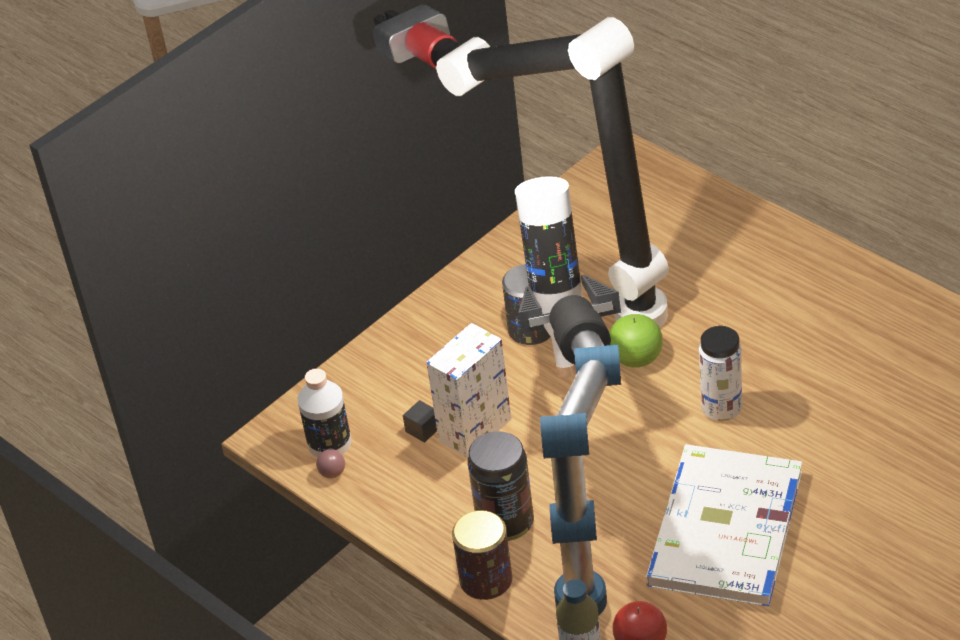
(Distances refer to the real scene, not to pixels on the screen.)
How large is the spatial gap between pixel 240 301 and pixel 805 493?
1023mm

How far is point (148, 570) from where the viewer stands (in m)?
2.687

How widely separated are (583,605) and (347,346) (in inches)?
29.34

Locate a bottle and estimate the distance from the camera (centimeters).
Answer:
(549, 249), 308.2 centimeters

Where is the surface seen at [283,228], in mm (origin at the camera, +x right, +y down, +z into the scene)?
(-323, -150, 3568)

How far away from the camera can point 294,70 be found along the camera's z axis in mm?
3418

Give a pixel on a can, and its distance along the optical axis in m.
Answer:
[482, 555], 2.924 m

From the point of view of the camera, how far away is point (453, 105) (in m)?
3.767

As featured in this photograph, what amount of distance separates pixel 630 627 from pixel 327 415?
57.6 centimetres

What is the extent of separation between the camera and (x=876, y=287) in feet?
11.032

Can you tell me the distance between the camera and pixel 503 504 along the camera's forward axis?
3005 millimetres

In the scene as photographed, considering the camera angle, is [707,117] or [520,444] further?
[707,117]

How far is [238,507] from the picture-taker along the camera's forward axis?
3.809 meters

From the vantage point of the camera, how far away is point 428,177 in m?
3.803

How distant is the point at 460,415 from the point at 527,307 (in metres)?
0.195

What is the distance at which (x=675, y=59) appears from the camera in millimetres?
5094

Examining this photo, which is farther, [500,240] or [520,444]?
[500,240]

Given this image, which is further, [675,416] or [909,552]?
[675,416]

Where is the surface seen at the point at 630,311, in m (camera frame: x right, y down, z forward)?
(0.231, -0.013, 3.326)
